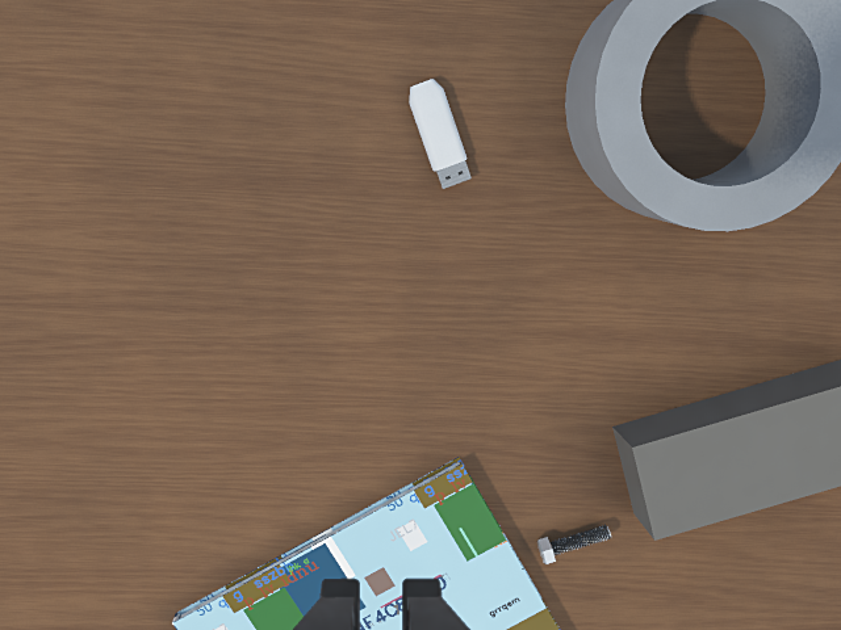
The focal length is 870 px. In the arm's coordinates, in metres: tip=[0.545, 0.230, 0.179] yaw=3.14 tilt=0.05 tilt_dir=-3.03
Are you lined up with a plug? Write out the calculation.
Plug: at (439, 133)
Where the gripper would land: (354, 304)
Error right in the picture ≈ 0.040 m
Error up in the picture ≈ 0.080 m
Picture right, in the arm's axes = (cos(yaw), sin(yaw)) = (cos(3.14), sin(3.14)) = (-1.000, 0.002)
Picture up, in the arm's axes = (-sin(yaw), cos(yaw)) = (-0.002, -1.000)
Move = error right × picture right + error up × picture up = 0.040 × (-1.000, 0.002) + 0.080 × (-0.002, -1.000) = (-0.040, -0.080) m
Target = tip + move = (0.545, 0.230) + (-0.040, -0.080) = (0.505, 0.150) m
Length of the move = √((-0.040)² + (-0.080)²) = 0.089 m
Lined up (within 0.02 m)? 0.089 ≥ 0.02, so no
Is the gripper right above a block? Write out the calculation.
Block: at (762, 445)
Where the gripper would land: (354, 304)
Error right in the picture ≈ 0.193 m
Error up in the picture ≈ -0.065 m
Picture right, in the arm's axes = (cos(yaw), sin(yaw)) = (cos(3.14), sin(3.14)) = (-1.000, 0.002)
Picture up, in the arm's axes = (-sin(yaw), cos(yaw)) = (-0.002, -1.000)
Move = error right × picture right + error up × picture up = 0.193 × (-1.000, 0.002) + (-0.065) × (-0.002, -1.000) = (-0.193, 0.065) m
Target = tip + move = (0.545, 0.230) + (-0.193, 0.065) = (0.352, 0.295) m
Length of the move = √((-0.193)² + 0.065²) = 0.204 m
Lined up (within 0.02 m)? 0.204 ≥ 0.02, so no
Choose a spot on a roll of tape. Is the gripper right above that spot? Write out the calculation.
Roll of tape: at (783, 139)
Where the gripper would land: (354, 304)
Error right in the picture ≈ 0.189 m
Error up in the picture ≈ 0.077 m
Picture right, in the arm's axes = (cos(yaw), sin(yaw)) = (cos(3.14), sin(3.14)) = (-1.000, 0.002)
Picture up, in the arm's axes = (-sin(yaw), cos(yaw)) = (-0.002, -1.000)
Move = error right × picture right + error up × picture up = 0.189 × (-1.000, 0.002) + 0.077 × (-0.002, -1.000) = (-0.189, -0.077) m
Target = tip + move = (0.545, 0.230) + (-0.189, -0.077) = (0.356, 0.153) m
Length of the move = √((-0.189)² + (-0.077)²) = 0.204 m
Lined up (within 0.02 m)? 0.204 ≥ 0.02, so no
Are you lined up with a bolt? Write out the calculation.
Bolt: at (572, 542)
Where the gripper would land: (354, 304)
Error right in the picture ≈ 0.109 m
Error up in the picture ≈ -0.123 m
Picture right, in the arm's axes = (cos(yaw), sin(yaw)) = (cos(3.14), sin(3.14)) = (-1.000, 0.002)
Picture up, in the arm's axes = (-sin(yaw), cos(yaw)) = (-0.002, -1.000)
Move = error right × picture right + error up × picture up = 0.109 × (-1.000, 0.002) + (-0.123) × (-0.002, -1.000) = (-0.109, 0.123) m
Target = tip + move = (0.545, 0.230) + (-0.109, 0.123) = (0.436, 0.353) m
Length of the move = √((-0.109)² + 0.123²) = 0.164 m
Lined up (within 0.02 m)? 0.164 ≥ 0.02, so no
